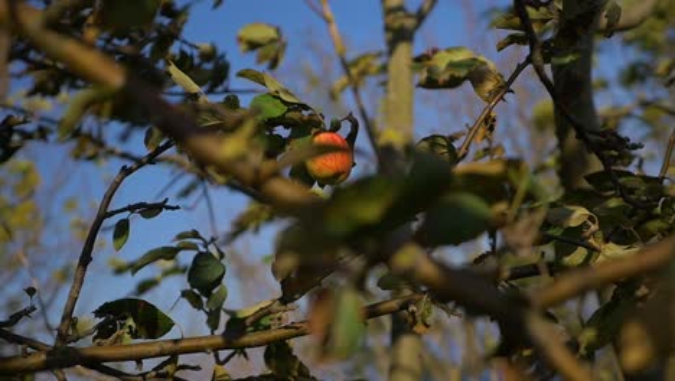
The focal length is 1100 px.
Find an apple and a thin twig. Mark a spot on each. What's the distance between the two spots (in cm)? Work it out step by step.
Apple: pixel (331, 160), depth ~ 118.7 cm
Thin twig: pixel (93, 240), depth ~ 126.0 cm
Difference across the image ~ 28.7 cm
Depth difference = 126.0 - 118.7 = 7.3 cm
Total distance = sqrt(difference across the image**2 + depth difference**2) = sqrt(28.7**2 + 7.3**2) = 29.6 cm
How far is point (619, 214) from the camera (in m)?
1.371
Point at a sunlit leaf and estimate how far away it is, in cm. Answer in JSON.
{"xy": [140, 316], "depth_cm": 129.0}
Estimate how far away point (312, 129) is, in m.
1.232
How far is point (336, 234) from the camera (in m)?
0.720
